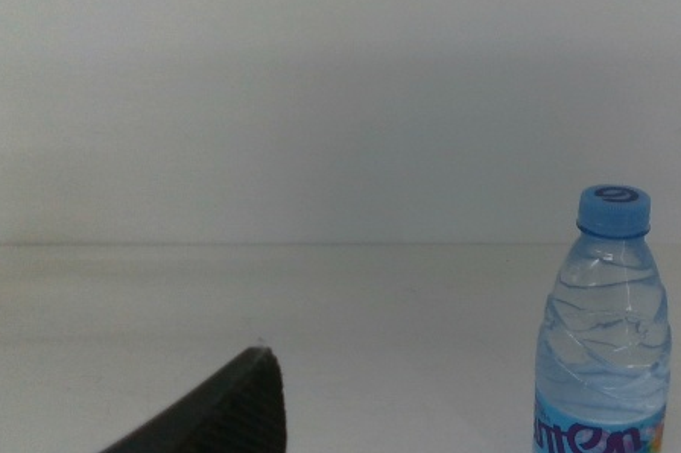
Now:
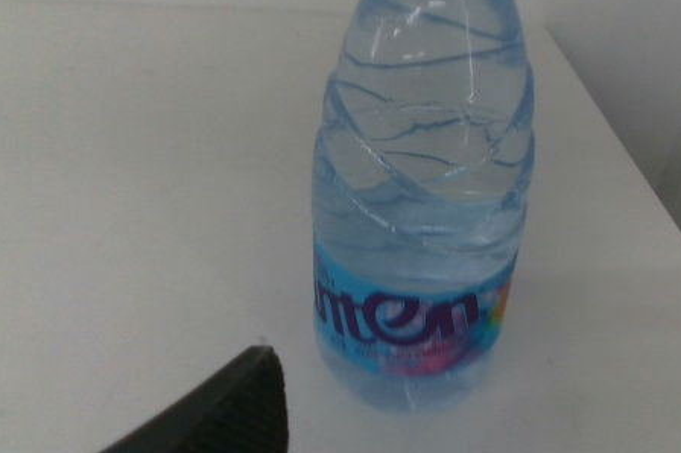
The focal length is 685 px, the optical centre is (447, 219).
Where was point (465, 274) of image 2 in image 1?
[630, 414]
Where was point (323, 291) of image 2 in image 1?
[541, 425]
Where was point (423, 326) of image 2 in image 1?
[605, 448]
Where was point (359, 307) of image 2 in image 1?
[565, 434]
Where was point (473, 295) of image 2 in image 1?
[636, 429]
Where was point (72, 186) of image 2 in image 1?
[368, 365]
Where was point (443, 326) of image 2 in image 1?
[618, 449]
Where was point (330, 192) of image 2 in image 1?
[548, 362]
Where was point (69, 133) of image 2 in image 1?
[361, 330]
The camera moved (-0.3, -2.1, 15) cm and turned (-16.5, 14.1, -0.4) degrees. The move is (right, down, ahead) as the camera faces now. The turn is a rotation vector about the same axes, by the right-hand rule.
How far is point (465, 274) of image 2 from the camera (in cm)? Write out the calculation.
Same point in image 1: (630, 414)
Lens distortion: small
Without the rotation = (630, 414) rotated by (16.5, -14.1, 0.4) degrees = (452, 208)
Shift in y = 208 - 274 = -66 px
Pixels from centre = 208 - 219 = -11 px
Depth = (focal length * move down - pixels from centre * move ahead) / shift = (685 * (-2.1) - (-11) * 15) / (-66) = (-1438.5 - (-165)) / (-66) = -1273.5 / (-66) = 19.3 cm
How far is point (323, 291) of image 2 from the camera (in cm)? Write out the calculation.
Same point in image 1: (541, 425)
Lens distortion: small
Without the rotation = (541, 425) rotated by (16.5, -14.1, 0.4) degrees = (369, 221)
Shift in y = 221 - 291 = -70 px
Pixels from centre = 221 - 219 = 2 px
Depth = (focal length * move down - pixels from centre * move ahead) / shift = (685 * (-2.1) - 2 * 15) / (-70) = (-1438.5 - 30) / (-70) = -1468.5 / (-70) = 21.0 cm
